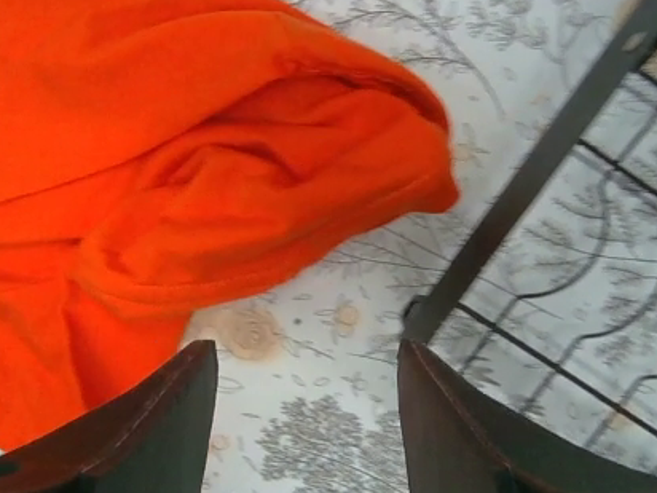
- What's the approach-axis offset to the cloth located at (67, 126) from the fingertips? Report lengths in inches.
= 6.4
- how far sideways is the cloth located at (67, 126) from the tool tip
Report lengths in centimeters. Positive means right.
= -11.5
